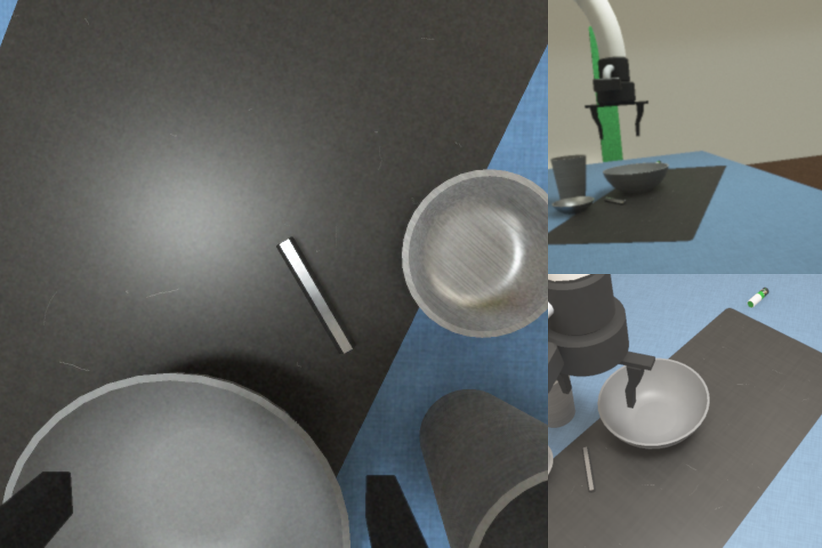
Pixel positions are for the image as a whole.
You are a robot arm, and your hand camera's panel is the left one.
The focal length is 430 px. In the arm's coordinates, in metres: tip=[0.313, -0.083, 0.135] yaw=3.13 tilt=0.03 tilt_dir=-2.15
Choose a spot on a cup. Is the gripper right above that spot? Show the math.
Cup: pixel (522, 455)
Where the gripper would land: (268, 349)
Error right in the picture ≈ 0.091 m
Error up in the picture ≈ -0.014 m
Picture right, in the arm's axes = (cos(yaw), sin(yaw)) = (cos(3.13), sin(3.13)) = (-1.000, 0.012)
Picture up, in the arm's axes = (-sin(yaw), cos(yaw)) = (-0.012, -1.000)
Move = error right × picture right + error up × picture up = 0.091 × (-1.000, 0.012) + (-0.014) × (-0.012, -1.000) = (-0.091, 0.015) m
Target = tip + move = (0.313, -0.083) + (-0.091, 0.015) = (0.222, -0.068) m
Length of the move = √((-0.091)² + 0.015²) = 0.092 m
Lined up (within 0.02 m)? 0.092 ≥ 0.02, so no
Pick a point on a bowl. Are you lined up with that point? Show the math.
Bowl: pixel (186, 470)
Where the gripper would land: (268, 349)
Error right in the picture ≈ -0.041 m
Error up in the picture ≈ -0.062 m
Picture right, in the arm's axes = (cos(yaw), sin(yaw)) = (cos(3.13), sin(3.13)) = (-1.000, 0.012)
Picture up, in the arm's axes = (-sin(yaw), cos(yaw)) = (-0.012, -1.000)
Move = error right × picture right + error up × picture up = -0.041 × (-1.000, 0.012) + (-0.062) × (-0.012, -1.000) = (0.042, 0.062) m
Target = tip + move = (0.313, -0.083) + (0.042, 0.062) = (0.355, -0.021) m
Length of the move = √(0.042² + 0.062²) = 0.075 m
Lined up (within 0.02 m)? 0.075 ≥ 0.02, so no
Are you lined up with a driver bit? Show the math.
Driver bit: pixel (316, 296)
Where the gripper would land: (268, 349)
Error right in the picture ≈ 0.025 m
Error up in the picture ≈ 0.029 m
Picture right, in the arm's axes = (cos(yaw), sin(yaw)) = (cos(3.13), sin(3.13)) = (-1.000, 0.012)
Picture up, in the arm's axes = (-sin(yaw), cos(yaw)) = (-0.012, -1.000)
Move = error right × picture right + error up × picture up = 0.025 × (-1.000, 0.012) + 0.029 × (-0.012, -1.000) = (-0.025, -0.029) m
Target = tip + move = (0.313, -0.083) + (-0.025, -0.029) = (0.288, -0.112) m
Length of the move = √((-0.025)² + (-0.029)²) = 0.038 m
Lined up (within 0.02 m)? 0.038 ≥ 0.02, so no
